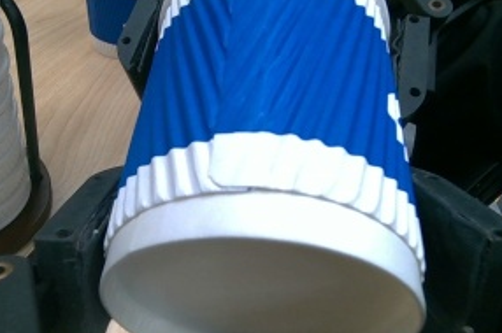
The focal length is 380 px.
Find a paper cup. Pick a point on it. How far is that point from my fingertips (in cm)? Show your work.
Where the fingertips would meet: at (252, 193), depth ~ 11.4 cm
Paper cup: at (264, 269), depth ~ 5.9 cm
Forward = object depth - fingertip depth = 5.9 - 11.4 = -5.5 cm
Right of the fingertips ~ -0.3 cm
Down from the fingertips ~ 0.8 cm
Distance = sqrt(forward**2 + right**2 + down**2) = sqrt((-5.5)**2 + (-0.3)**2 + 0.8**2) = 5.6 cm
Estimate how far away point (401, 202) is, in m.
0.063
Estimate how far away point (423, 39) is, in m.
0.117
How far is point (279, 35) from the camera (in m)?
0.071
